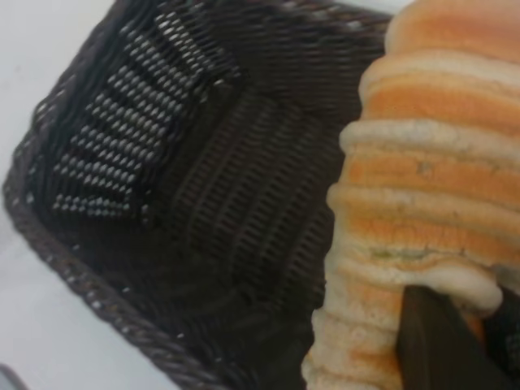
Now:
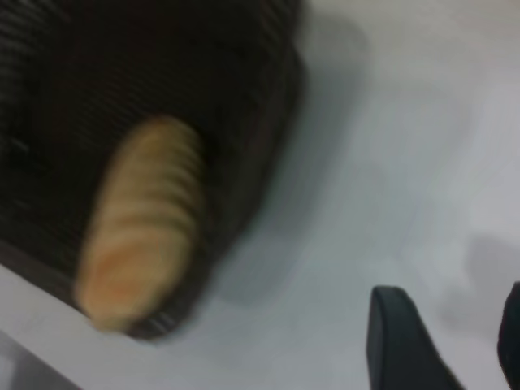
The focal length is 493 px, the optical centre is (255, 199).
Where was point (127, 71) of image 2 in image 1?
[302, 170]
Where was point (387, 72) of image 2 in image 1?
out of view
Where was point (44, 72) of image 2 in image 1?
[199, 148]
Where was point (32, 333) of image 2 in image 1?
out of view
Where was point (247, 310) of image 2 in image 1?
out of view
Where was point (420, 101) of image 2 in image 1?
out of view
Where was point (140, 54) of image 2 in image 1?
[321, 158]
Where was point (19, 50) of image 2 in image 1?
[182, 121]
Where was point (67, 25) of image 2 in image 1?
[240, 110]
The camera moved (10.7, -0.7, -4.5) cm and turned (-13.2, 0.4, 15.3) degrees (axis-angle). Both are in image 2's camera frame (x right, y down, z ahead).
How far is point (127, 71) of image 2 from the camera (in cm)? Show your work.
Match in image 1: (302, 170)
Lens distortion: small
With the camera's turn undone = (302, 170) rotated by (13.2, -0.4, -15.3) degrees = (275, 42)
Parallax in x = 275 - 127 = 148 px
Pixels from centre = 275 - 255 = 20 px
Depth = (focal length · move right - pixels from centre · move ahead) / parallax = (493 · 10.7 - 20 · (-4.5)) / 148 = (5275.1 - (-90)) / 148 = 5365.1 / 148 = 36.3 cm
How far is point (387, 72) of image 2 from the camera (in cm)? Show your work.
Match in image 1: out of view, so can't triangulate
Depth ≈ 28.7 cm
